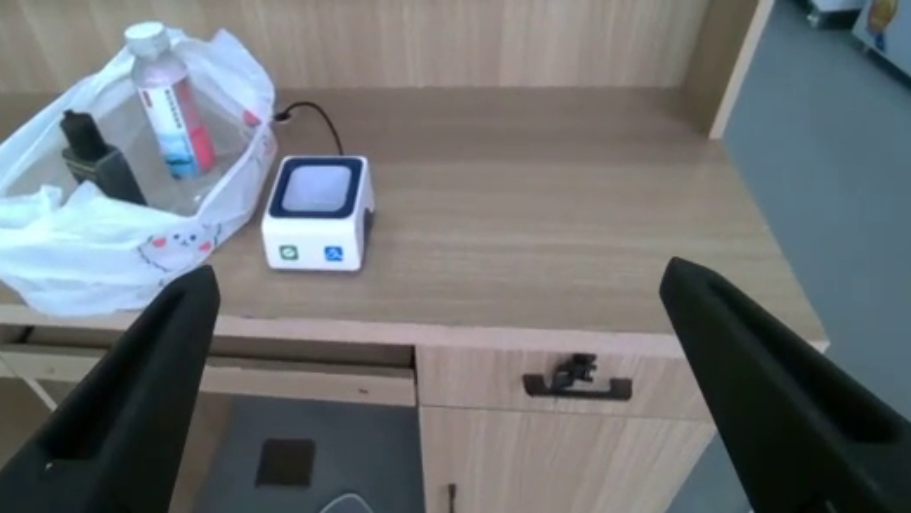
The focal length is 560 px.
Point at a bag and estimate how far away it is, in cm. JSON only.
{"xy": [85, 250], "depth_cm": 50.4}
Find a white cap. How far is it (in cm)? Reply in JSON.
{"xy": [146, 35], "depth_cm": 53.5}
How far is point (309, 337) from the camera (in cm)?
53.3
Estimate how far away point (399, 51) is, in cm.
79.9
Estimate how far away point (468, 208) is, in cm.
62.3
